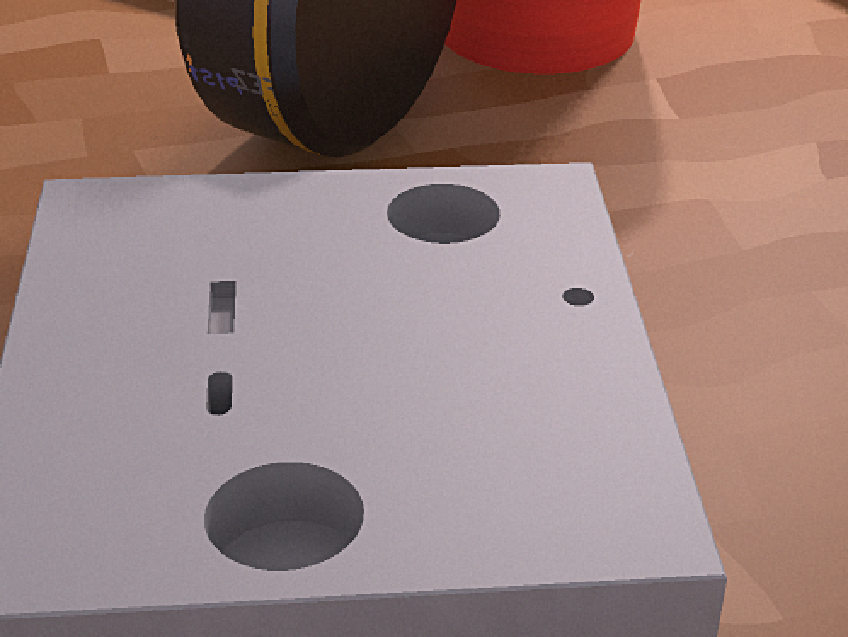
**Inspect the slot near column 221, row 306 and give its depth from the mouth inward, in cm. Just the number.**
0.4

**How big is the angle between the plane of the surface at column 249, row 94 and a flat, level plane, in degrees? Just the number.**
70

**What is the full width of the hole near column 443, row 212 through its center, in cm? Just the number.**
2.4

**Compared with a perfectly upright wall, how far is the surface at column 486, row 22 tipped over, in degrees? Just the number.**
4

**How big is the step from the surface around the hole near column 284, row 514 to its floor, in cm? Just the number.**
1.3

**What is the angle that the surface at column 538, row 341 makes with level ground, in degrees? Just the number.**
0

